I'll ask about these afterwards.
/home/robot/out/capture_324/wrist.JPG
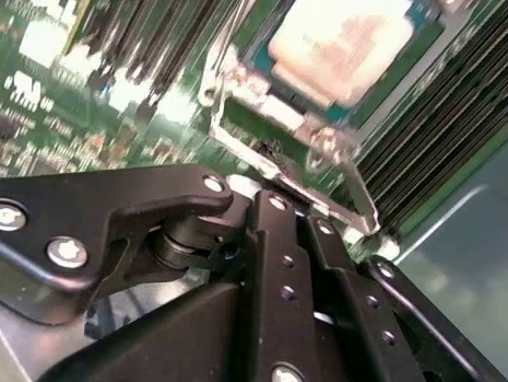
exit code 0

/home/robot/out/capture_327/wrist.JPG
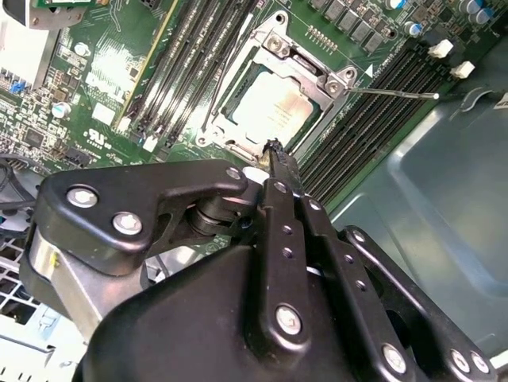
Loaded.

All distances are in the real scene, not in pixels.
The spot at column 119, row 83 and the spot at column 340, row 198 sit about 18 cm from each other.
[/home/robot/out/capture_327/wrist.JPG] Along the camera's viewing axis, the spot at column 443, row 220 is 17 cm out.
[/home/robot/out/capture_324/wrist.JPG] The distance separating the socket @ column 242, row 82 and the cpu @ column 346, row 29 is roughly 4 cm.
